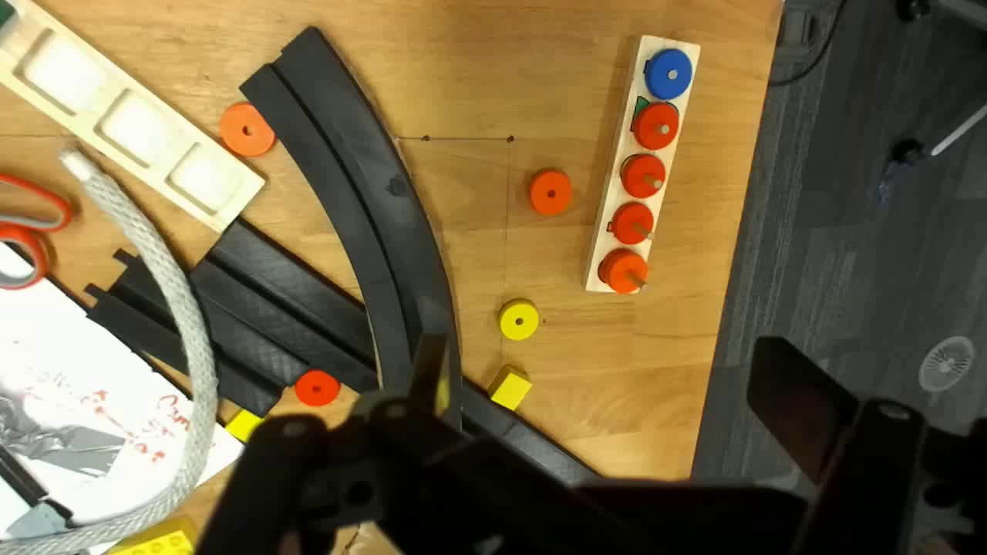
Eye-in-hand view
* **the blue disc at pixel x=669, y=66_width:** 3.7 cm.
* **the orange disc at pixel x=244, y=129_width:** 3.3 cm.
